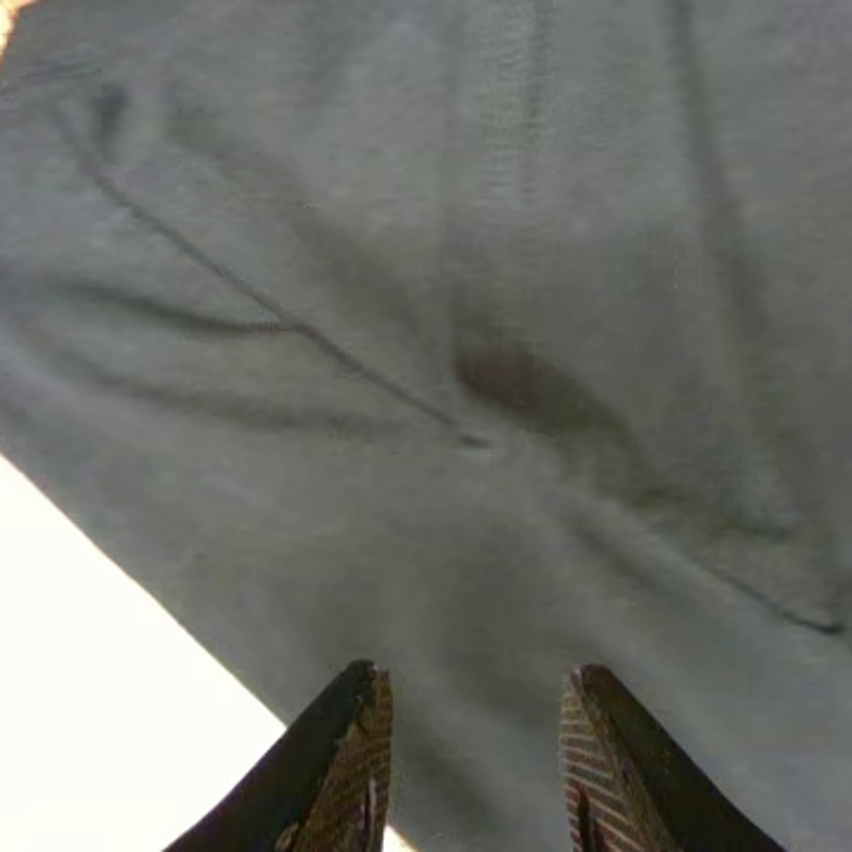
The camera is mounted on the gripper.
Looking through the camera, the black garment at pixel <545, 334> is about 17.9 cm away.
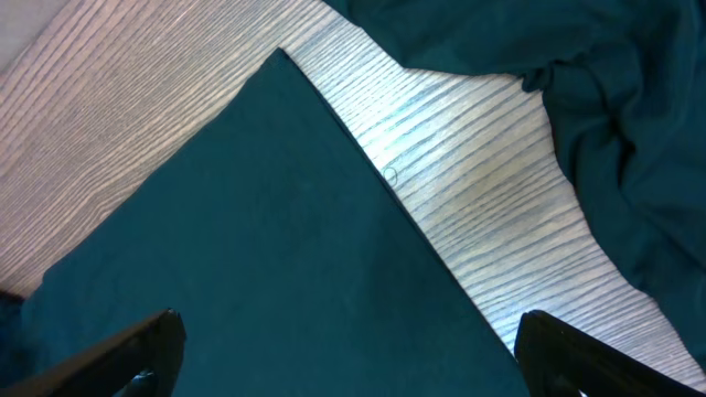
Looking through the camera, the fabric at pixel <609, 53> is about 21.8 cm away.
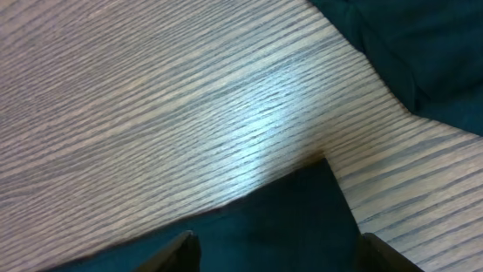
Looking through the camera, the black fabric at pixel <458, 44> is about 16.4 cm away.
